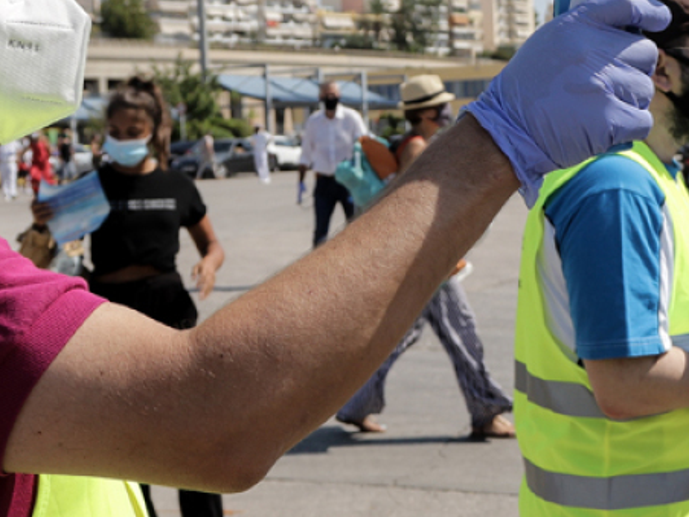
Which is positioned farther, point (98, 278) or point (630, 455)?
point (98, 278)

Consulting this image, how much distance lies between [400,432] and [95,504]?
5418mm

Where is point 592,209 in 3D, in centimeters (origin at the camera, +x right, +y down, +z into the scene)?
(53, -10, 242)

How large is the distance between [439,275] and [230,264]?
1242 centimetres

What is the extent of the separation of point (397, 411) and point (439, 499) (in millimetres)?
1715

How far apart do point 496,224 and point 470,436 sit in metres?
11.2

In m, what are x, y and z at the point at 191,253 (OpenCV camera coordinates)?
(-1.81, -0.07, 14.23)

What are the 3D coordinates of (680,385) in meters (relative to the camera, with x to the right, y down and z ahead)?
(0.72, 0.27, 2.44)

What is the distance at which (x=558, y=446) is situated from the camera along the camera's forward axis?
2642mm

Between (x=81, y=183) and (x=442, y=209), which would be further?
(x=81, y=183)

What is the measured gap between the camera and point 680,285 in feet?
8.61

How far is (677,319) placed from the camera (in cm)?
260

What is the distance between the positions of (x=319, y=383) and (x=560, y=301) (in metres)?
1.51

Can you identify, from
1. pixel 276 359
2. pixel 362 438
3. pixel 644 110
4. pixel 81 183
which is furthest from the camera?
pixel 362 438

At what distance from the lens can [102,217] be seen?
5.22 metres

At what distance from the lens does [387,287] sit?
1.25 metres

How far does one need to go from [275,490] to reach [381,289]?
494 cm

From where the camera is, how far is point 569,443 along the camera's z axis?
8.60 feet

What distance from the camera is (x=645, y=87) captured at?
1485 millimetres

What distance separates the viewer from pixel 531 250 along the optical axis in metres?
2.71

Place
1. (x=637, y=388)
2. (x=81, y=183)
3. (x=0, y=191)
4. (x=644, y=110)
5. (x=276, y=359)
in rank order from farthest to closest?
(x=0, y=191)
(x=81, y=183)
(x=637, y=388)
(x=644, y=110)
(x=276, y=359)

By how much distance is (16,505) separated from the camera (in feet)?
4.86

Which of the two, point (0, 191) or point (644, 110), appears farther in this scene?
point (0, 191)
